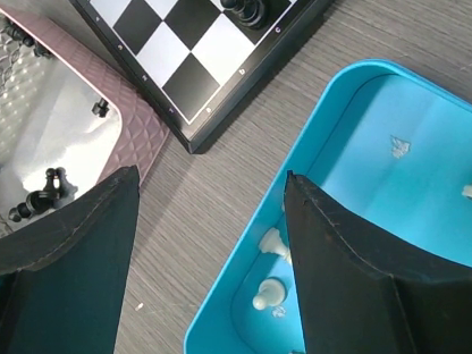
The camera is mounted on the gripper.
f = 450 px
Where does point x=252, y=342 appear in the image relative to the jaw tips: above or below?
Below.
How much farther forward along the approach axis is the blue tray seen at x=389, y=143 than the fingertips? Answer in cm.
About 6.2 cm.
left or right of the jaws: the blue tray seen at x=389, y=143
Right.
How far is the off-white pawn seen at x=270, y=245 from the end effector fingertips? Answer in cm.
About 11.8 cm.
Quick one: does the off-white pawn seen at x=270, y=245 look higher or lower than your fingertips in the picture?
Lower.
